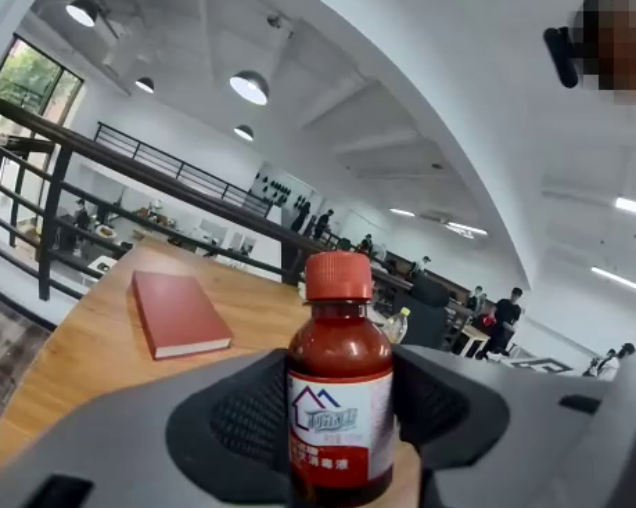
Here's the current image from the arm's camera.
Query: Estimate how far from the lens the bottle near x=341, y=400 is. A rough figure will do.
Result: 8 cm.
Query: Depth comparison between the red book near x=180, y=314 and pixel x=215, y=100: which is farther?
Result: Pixel x=215, y=100, it's more distant.
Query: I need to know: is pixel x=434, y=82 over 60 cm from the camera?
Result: yes
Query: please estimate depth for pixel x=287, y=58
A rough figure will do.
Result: The depth is 292 cm.
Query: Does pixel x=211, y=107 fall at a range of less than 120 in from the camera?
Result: no
